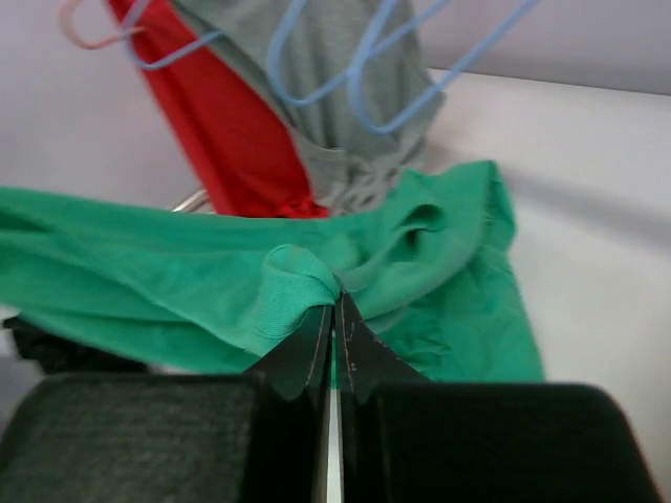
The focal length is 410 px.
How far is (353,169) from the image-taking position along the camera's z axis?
0.540 meters

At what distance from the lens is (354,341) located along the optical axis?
9.8 centimetres

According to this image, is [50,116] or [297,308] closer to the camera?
[297,308]

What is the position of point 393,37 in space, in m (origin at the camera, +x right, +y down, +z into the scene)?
(0.064, -0.247, 0.457)

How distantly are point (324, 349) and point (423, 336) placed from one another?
0.326 m

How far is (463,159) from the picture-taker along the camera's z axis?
586mm

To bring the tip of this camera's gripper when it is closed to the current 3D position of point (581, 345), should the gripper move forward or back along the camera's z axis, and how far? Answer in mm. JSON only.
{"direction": "forward", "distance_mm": 212}

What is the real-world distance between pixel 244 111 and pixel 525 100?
1.478 feet

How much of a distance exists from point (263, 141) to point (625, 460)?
0.472 meters

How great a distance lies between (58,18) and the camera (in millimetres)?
567

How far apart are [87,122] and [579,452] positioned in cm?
77.0

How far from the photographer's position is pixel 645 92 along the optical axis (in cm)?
55.8

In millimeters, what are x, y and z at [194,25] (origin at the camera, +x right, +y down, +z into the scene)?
(-123, -200, 350)

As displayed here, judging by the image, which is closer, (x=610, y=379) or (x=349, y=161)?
(x=610, y=379)

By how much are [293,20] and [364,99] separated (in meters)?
0.122

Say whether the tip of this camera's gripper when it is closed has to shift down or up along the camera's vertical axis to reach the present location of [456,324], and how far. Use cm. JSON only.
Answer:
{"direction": "down", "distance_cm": 4.9}

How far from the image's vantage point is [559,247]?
43.6 centimetres

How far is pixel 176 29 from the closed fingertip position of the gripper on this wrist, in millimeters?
328

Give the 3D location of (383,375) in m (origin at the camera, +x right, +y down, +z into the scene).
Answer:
(0.009, 0.023, 0.079)

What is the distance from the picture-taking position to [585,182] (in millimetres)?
484

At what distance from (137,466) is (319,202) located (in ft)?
1.706

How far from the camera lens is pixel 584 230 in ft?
1.446

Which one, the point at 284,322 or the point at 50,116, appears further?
the point at 50,116

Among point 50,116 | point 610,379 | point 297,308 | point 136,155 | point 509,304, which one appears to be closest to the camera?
point 297,308

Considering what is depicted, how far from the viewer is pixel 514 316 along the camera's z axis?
0.383m

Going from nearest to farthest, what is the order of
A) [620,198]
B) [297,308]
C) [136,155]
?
[297,308] → [620,198] → [136,155]

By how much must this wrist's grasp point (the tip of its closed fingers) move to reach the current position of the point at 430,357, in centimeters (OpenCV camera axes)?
(9.1, 7.9, 23.9)
